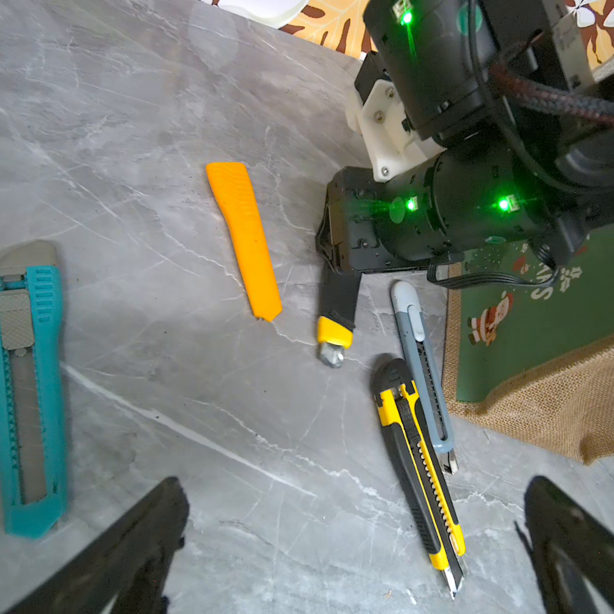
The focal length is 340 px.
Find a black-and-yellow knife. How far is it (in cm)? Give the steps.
Position in the image: (394, 389)
Endpoints: (401, 485), (442, 472)
Size in pixels = √((442 − 401)² + (485 − 472)²) = 43 px
Real size ≈ 3.5 cm
Depth = focal length × real size / size in pixels = 340 × 3.5 / 43 = 27.7 cm
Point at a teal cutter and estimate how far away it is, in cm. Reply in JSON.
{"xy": [23, 303], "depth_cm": 20.1}
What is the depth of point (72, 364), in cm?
21.1
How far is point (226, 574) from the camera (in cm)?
20.1
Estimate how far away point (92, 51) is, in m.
0.310
